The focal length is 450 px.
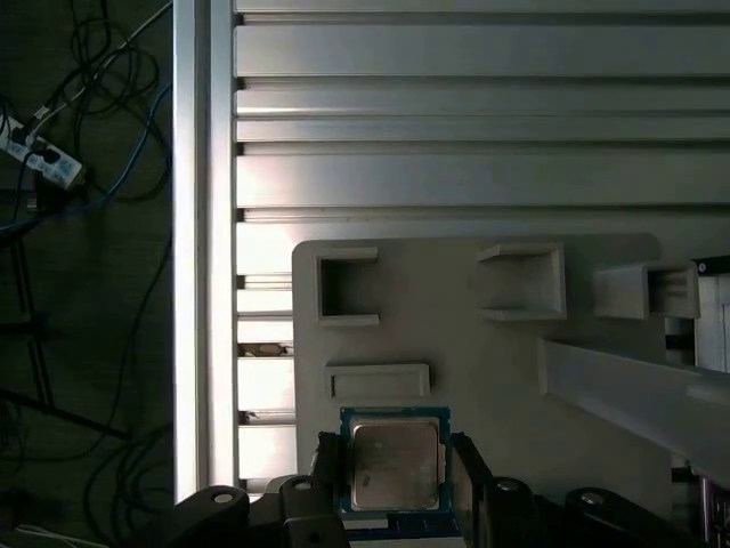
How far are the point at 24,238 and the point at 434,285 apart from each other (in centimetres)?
121.3

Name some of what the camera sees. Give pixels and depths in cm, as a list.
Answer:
- cpu (394, 462): 15.2 cm
- low raised block (376, 380): 25.1 cm
- grey fixture plate (513, 378): 26.1 cm

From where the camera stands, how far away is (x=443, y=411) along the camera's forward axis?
0.511 feet

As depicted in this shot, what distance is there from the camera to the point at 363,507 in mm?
152

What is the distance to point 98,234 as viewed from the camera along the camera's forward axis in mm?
1099

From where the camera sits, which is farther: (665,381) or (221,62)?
(221,62)

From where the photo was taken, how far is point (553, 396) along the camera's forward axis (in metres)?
0.261

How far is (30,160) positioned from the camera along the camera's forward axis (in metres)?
1.051

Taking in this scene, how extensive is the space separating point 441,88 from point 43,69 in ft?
4.115

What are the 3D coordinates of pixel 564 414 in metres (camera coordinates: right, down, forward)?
(0.116, 0.079, 0.261)

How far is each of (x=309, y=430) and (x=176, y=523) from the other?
16.9cm

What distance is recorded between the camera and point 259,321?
0.267m

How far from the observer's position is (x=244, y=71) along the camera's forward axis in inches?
10.62

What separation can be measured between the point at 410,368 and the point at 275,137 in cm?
15.7

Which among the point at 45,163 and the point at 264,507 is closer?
the point at 264,507

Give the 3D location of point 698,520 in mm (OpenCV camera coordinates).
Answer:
(196, 141, 263)

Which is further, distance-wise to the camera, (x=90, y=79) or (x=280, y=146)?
(x=90, y=79)

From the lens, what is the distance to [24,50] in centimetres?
110.7
